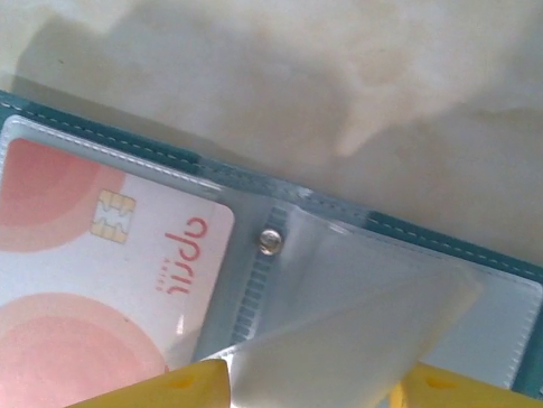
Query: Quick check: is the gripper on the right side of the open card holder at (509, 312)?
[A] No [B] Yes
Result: A
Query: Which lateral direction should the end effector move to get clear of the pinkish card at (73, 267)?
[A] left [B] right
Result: B
